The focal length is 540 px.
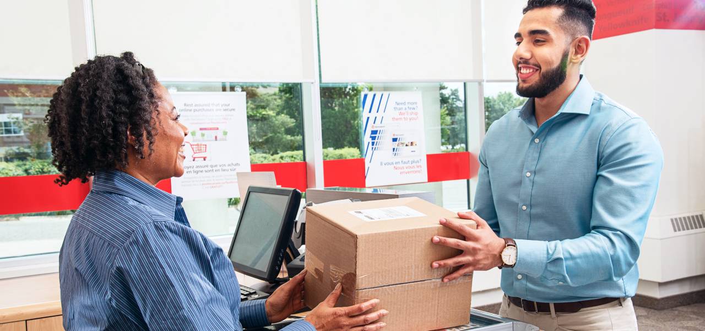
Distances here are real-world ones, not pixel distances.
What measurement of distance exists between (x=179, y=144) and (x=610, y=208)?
1.12 meters

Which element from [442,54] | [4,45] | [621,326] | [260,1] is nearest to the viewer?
[621,326]

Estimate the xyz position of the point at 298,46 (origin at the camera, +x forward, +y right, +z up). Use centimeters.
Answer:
(403, -40, 89)

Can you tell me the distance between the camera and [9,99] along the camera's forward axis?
338 cm

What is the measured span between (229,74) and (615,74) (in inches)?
121

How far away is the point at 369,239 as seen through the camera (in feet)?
3.67

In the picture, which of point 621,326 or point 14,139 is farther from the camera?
point 14,139

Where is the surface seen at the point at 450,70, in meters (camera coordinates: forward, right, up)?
(4.64, 0.84, 0.81)

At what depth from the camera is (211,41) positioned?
3.74 metres

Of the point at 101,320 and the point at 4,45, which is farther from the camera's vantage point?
the point at 4,45

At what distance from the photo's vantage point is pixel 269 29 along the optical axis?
12.9 feet

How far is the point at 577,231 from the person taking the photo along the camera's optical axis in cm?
155

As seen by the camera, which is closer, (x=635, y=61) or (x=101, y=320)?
(x=101, y=320)

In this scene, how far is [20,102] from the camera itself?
3.41 metres

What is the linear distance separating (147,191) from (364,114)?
11.0ft

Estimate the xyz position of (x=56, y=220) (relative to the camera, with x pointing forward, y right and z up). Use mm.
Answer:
(3488, -1905, -353)

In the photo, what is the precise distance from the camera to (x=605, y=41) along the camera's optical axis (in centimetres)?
449

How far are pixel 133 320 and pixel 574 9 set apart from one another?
4.74ft

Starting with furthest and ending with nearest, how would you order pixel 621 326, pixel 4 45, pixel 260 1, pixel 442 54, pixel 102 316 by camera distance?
pixel 442 54
pixel 260 1
pixel 4 45
pixel 621 326
pixel 102 316

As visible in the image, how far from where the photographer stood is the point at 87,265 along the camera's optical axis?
1057 mm

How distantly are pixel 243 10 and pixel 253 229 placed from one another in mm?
2182

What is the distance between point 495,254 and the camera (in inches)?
51.8

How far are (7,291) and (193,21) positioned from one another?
1997 mm
